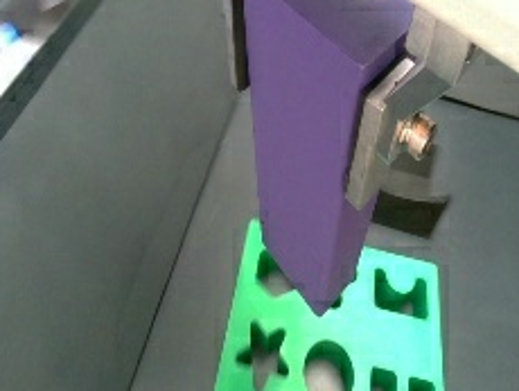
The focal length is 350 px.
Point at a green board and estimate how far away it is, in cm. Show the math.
Position in the image: (384, 333)
Edge pixels: (224, 351), (441, 351)
Span in the image = 441 - 224 = 217 px
Actual span ≈ 23.0 cm
Depth = focal length * actual span / span in the image = 350 * 23.0 / 217 = 37.1 cm
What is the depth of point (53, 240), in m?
0.35
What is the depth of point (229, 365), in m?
0.36
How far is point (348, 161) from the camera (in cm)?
14.0
